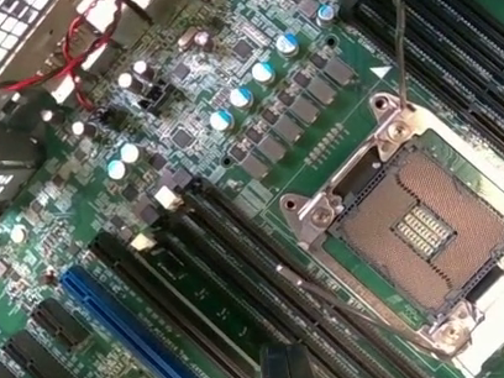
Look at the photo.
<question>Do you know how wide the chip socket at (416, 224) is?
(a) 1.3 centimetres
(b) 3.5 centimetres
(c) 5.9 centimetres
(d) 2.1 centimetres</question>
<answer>(c)</answer>
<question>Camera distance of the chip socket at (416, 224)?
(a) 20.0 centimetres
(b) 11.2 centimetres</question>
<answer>(a)</answer>
